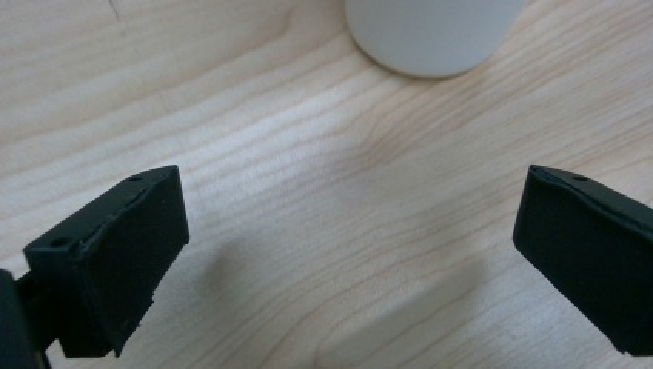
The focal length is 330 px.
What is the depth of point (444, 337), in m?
0.096
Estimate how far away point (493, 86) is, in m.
0.133
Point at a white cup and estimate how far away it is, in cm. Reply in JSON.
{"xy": [428, 37], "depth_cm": 12.3}
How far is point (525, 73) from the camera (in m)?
0.136
